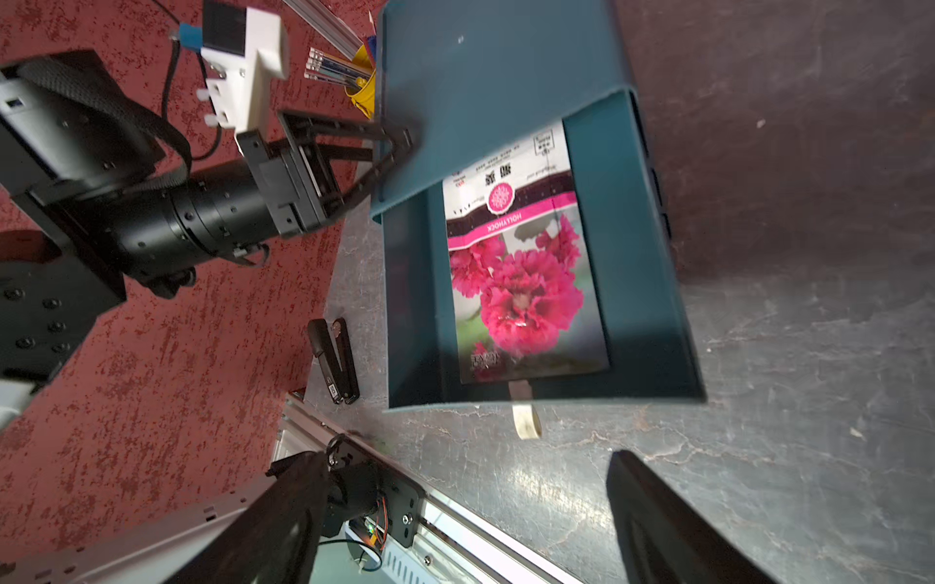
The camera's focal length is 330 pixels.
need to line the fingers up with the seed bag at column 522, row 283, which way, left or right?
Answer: right
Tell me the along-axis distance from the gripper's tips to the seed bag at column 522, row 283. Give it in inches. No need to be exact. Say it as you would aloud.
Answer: six inches
